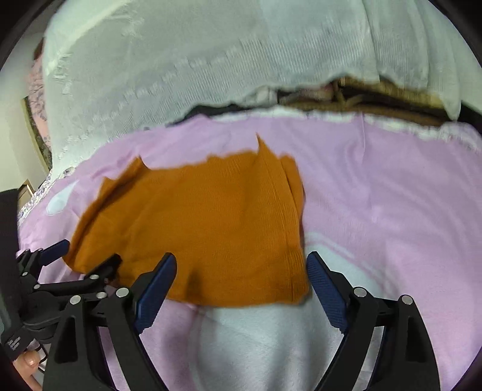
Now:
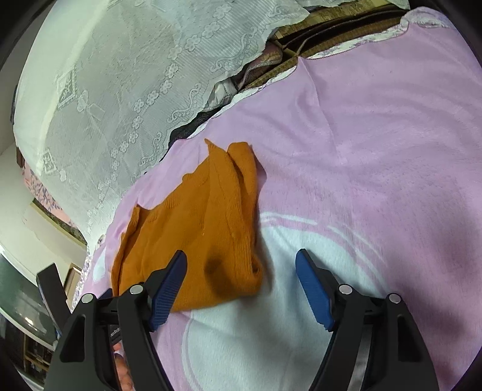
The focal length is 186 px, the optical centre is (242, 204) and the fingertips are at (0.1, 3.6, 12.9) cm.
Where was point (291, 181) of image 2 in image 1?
[335, 215]
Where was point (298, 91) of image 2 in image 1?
[348, 141]
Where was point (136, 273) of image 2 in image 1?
[119, 234]
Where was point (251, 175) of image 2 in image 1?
[299, 193]
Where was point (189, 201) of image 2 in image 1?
[215, 184]
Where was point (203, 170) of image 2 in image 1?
[242, 163]
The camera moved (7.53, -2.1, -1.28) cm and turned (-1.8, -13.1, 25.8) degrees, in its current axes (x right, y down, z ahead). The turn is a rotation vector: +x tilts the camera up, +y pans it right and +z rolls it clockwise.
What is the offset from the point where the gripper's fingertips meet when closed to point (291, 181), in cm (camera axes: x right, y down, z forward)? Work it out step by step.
Match in image 1: (335, 215)
Lens distortion: too large to triangulate
Depth ~ 15.3 cm
Right of the camera = (x - centre x) * depth / focal length = (291 - 242) * 15.3 / 186 = 4.0 cm
Down from the camera = (y - centre y) * depth / focal length = (181 - 204) * 15.3 / 186 = -1.9 cm
From the fingertips = (right, down, depth) - fingertips = (4.0, -1.9, 15.3) - (0.1, 3.6, 12.9) = (3.9, -5.5, 2.4) cm
Between the fingers? no
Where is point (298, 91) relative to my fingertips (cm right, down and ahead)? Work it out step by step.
Match in image 1: (348, 141)
Lens distortion: too large to triangulate
Depth ~ 21.3 cm
Right of the camera ~ 7.7 cm
Down from the camera ~ -15.6 cm
From the fingertips = (right, down, depth) - fingertips = (7.7, -15.6, 21.3) - (0.1, 3.6, 12.9) = (7.6, -19.2, 8.4) cm
Between the fingers? no
